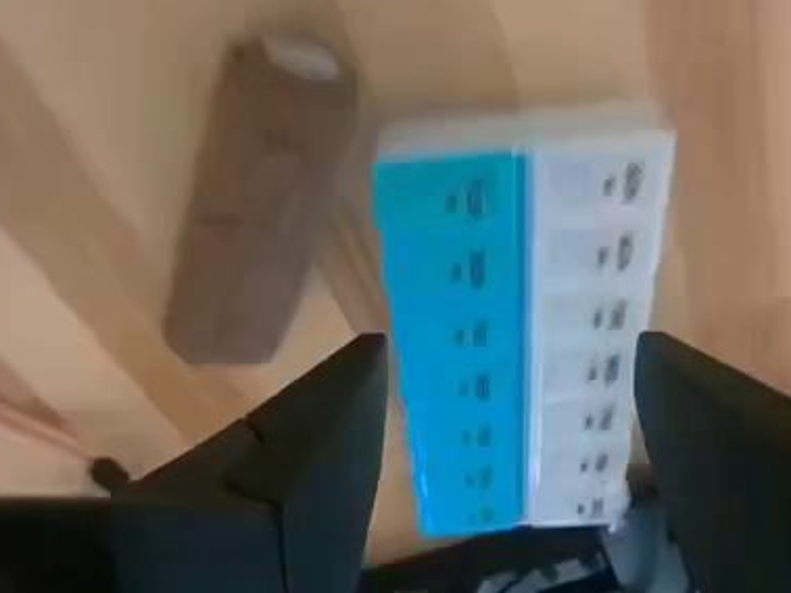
To center on the pill organiser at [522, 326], the arm must translate right.
The approach depth from the fingertips to the pill organiser is about 11.4 centimeters.
